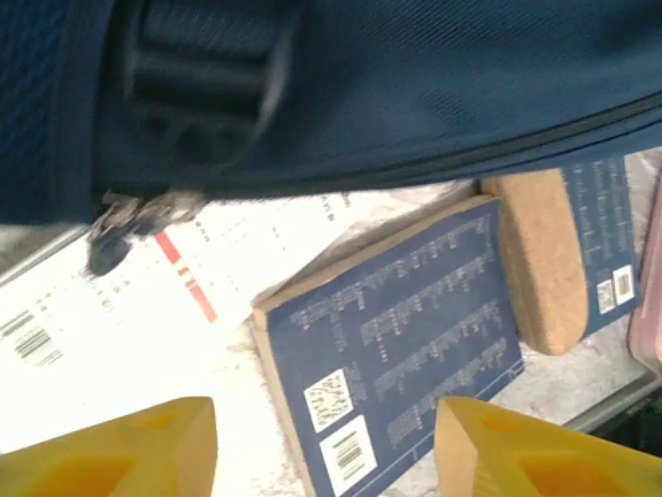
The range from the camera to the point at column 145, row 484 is 0.064 m.
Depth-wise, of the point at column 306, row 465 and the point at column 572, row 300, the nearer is the point at column 306, row 465.
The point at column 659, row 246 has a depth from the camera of 0.512 m.
